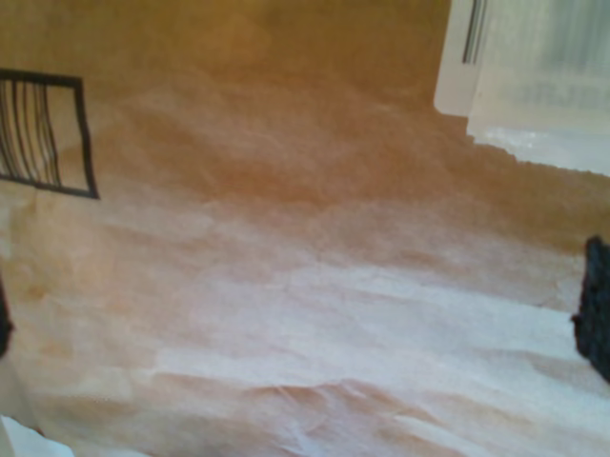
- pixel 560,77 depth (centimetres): 12.7
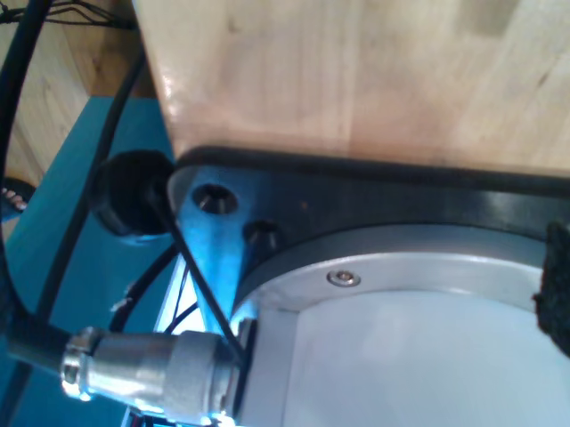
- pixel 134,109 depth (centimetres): 119.2
